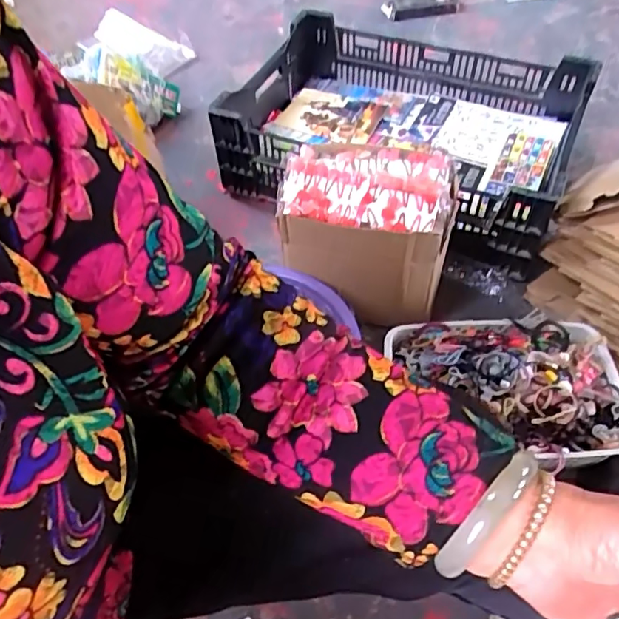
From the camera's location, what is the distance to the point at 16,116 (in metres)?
0.190

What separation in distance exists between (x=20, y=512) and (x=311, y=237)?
59.7cm

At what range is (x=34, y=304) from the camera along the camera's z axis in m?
0.189

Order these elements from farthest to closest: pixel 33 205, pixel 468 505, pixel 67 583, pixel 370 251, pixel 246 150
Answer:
pixel 246 150, pixel 370 251, pixel 468 505, pixel 67 583, pixel 33 205

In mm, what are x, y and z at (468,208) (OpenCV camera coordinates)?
(253, -160, 879)

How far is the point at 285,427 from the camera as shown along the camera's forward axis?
0.927ft

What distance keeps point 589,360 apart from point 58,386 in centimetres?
70.0

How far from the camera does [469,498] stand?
0.262 meters

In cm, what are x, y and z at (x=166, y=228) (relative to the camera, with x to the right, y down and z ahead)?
(-6.8, -3.8, 25.9)

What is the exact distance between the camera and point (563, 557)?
256mm

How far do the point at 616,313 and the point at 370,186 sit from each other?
1.265 feet

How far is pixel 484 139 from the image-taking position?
41.43 inches

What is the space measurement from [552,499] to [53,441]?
0.739ft

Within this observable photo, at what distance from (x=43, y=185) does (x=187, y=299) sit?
0.096 m

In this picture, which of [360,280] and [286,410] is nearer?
[286,410]

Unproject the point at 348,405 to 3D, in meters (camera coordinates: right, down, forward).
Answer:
(0.020, 0.049, 0.280)

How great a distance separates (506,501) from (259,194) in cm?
89.9

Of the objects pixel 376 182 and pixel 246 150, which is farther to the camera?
pixel 246 150

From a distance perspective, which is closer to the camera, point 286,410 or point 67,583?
point 67,583

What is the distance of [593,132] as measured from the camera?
4.026ft

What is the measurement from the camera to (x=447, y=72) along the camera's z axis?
111.3cm

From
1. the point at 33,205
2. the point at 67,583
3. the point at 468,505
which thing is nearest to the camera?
the point at 33,205

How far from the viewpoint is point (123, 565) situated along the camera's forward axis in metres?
0.346
